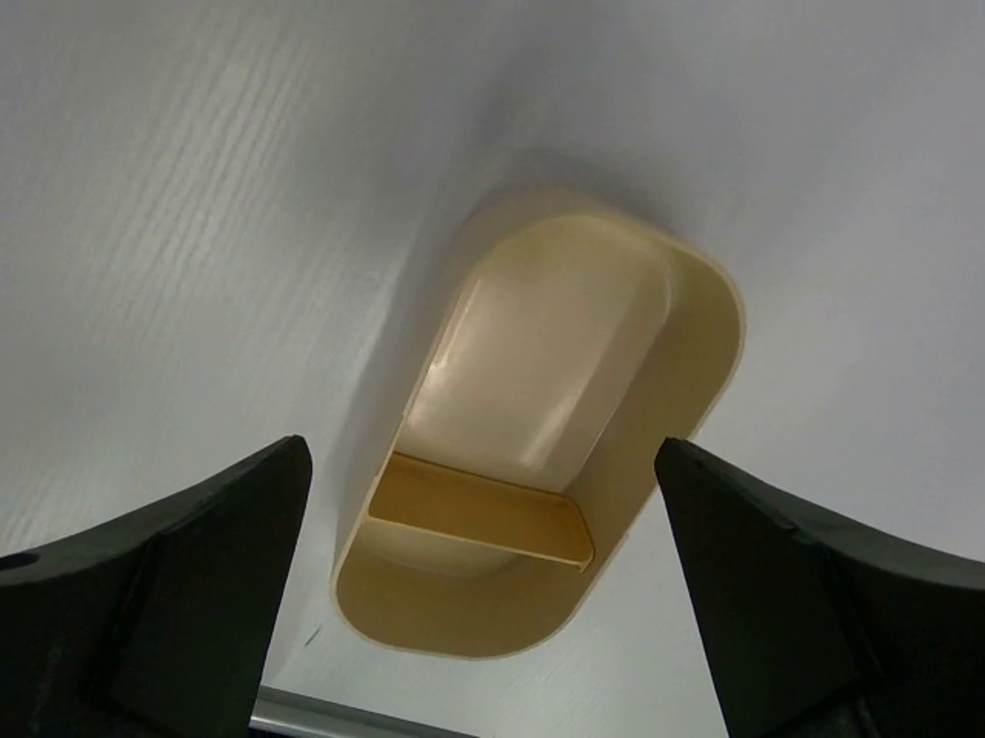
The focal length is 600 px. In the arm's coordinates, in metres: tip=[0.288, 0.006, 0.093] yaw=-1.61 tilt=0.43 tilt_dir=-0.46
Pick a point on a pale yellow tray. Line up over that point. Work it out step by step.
Pale yellow tray: pixel (590, 342)
Spot straight below the gripper: (449, 325)
Offset right in the image ≈ 0.054 m
Offset up in the image ≈ -0.010 m
Image right, in the arm's axes = (cos(yaw), sin(yaw)) = (cos(-1.61), sin(-1.61)) = (-0.039, -0.999)
Image up, in the arm's axes = (-sin(yaw), cos(yaw)) = (0.999, -0.039)
Move = offset right × image right + offset up × image up = 0.054 × (-0.039, -0.999) + (-0.010) × (0.999, -0.039) = (-0.012, -0.054) m
Goal = tip + move = (0.288, 0.006) + (-0.012, -0.054) = (0.276, -0.048) m
Length of the move = √((-0.012)² + (-0.054)²) = 0.055 m
Lined up to begin with (within 0.02 m)? 0.055 ≥ 0.02, so no
